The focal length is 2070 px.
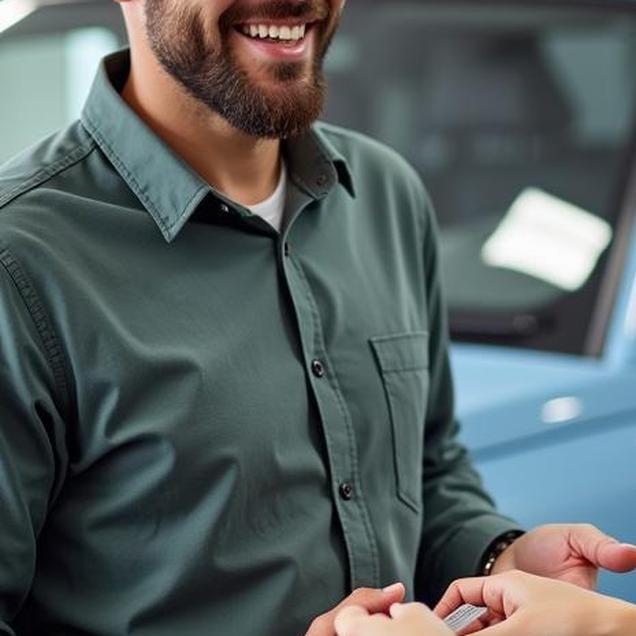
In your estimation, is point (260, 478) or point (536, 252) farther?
point (536, 252)

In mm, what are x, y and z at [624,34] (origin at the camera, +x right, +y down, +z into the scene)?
(476, -440, 3191)

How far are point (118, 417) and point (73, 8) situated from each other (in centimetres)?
191

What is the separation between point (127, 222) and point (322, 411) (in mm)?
246

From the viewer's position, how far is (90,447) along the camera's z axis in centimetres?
173

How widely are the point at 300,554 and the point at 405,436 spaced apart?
21cm

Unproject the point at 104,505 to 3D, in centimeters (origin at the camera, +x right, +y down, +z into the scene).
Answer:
(-18, 16, 174)

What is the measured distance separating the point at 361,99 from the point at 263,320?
1651 millimetres

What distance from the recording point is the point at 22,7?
11.8 feet

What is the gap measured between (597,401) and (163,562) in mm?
1178

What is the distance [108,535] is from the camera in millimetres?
1746

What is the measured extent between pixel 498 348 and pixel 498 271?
0.20 m

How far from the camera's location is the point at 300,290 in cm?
191

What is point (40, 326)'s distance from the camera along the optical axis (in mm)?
1710

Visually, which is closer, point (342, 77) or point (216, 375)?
point (216, 375)

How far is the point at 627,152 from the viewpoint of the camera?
308 cm

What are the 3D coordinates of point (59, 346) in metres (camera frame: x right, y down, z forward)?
(-0.21, 0.02, 1.72)

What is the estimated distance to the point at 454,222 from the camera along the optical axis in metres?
3.28

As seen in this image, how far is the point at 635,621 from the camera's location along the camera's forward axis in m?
1.71

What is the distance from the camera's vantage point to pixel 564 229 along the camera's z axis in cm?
309
